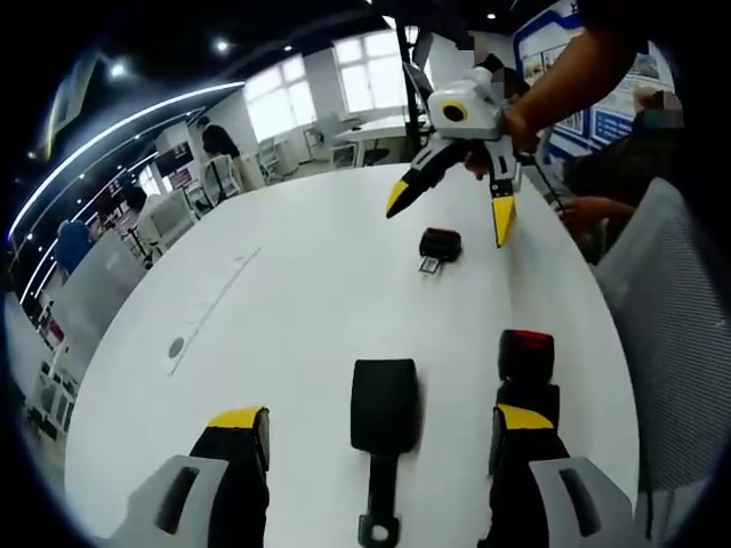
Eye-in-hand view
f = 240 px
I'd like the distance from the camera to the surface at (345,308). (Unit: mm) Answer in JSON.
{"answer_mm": 274}

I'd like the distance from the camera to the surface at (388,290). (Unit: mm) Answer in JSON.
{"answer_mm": 281}

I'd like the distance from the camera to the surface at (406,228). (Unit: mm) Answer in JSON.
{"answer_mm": 371}

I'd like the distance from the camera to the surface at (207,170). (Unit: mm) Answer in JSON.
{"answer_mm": 1892}

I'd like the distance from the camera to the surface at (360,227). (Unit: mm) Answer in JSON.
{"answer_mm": 399}

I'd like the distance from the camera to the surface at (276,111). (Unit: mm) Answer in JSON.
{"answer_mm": 3421}

